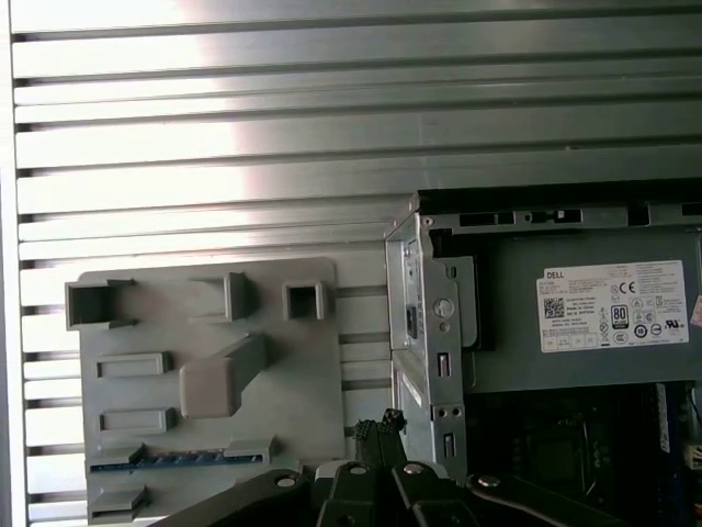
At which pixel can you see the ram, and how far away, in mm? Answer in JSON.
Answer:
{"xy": [166, 462], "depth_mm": 349}

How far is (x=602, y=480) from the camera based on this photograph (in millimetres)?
356

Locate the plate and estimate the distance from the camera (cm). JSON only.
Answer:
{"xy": [308, 374], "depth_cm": 36.6}

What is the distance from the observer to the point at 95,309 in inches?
13.86

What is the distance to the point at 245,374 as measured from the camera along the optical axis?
0.936 feet

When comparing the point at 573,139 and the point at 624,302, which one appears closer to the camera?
the point at 624,302

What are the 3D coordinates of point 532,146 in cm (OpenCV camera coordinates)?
(16.2, -10.8, 38.1)

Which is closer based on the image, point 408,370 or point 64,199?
point 408,370

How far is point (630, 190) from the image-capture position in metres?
0.210

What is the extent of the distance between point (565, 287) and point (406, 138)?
210 mm

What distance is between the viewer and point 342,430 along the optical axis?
0.365m

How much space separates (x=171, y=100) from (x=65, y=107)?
0.094m

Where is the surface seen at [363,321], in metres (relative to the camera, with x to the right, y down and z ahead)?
(0.012, 0.044, 0.374)

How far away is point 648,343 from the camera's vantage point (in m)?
0.220

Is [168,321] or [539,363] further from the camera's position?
[168,321]

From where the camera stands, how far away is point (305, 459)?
1.193 feet

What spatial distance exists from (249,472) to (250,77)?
1.108ft

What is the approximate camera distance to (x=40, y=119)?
37.7cm

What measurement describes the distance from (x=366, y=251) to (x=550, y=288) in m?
0.180
